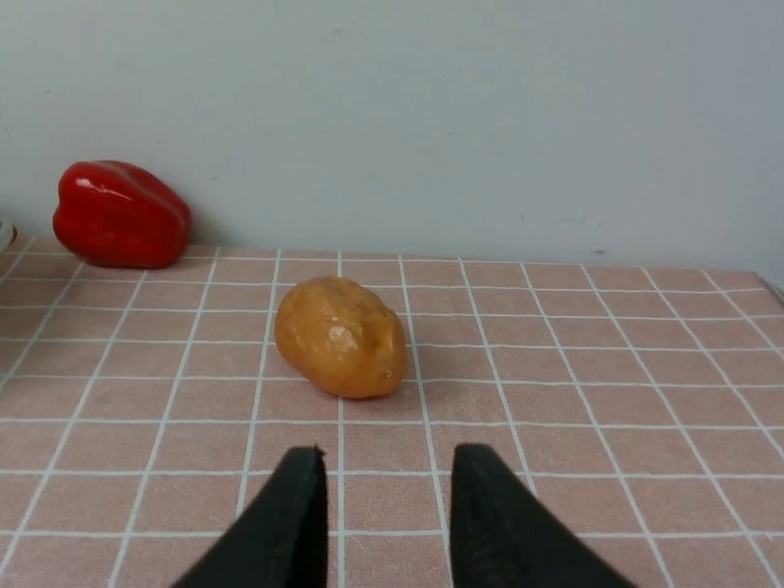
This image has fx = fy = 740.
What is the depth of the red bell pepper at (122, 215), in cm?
54.8
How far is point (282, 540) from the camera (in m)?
0.09
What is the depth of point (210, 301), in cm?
51.9
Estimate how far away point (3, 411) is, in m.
0.41
